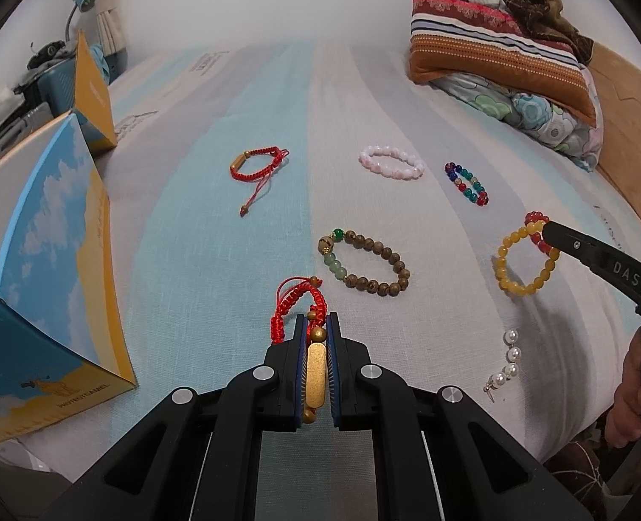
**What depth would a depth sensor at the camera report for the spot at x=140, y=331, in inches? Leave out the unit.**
5.8

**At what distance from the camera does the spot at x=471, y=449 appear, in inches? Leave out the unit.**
1.7

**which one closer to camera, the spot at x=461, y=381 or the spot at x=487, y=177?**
spot at x=461, y=381

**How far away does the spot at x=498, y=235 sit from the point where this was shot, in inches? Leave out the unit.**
9.2

